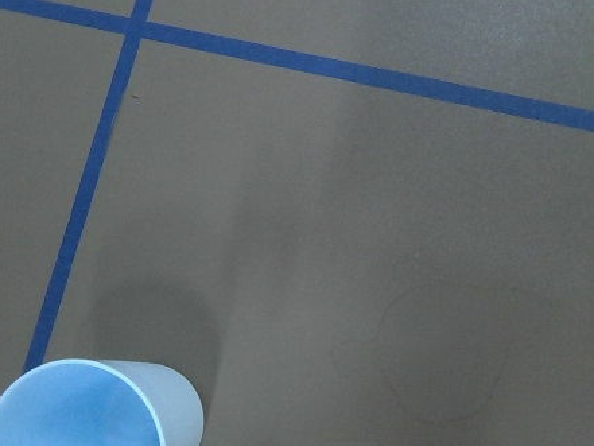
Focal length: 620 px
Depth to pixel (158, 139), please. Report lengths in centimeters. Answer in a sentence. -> From the lens, pixel (158, 139) is about 33.8 cm away.
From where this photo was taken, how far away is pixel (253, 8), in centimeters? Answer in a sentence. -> Relative to the camera, pixel (253, 8) sits at a depth of 33.9 cm.
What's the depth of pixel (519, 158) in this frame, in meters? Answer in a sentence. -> Relative to the camera, pixel (519, 158) sits at a depth of 0.308 m.
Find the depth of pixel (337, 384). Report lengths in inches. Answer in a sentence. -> Pixel (337, 384) appears at a camera distance of 12.1 in.
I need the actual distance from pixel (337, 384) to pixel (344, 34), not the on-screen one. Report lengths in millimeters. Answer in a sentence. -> The straight-line distance between pixel (337, 384) and pixel (344, 34) is 181 mm.
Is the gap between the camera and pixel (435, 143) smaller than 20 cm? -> Nope.
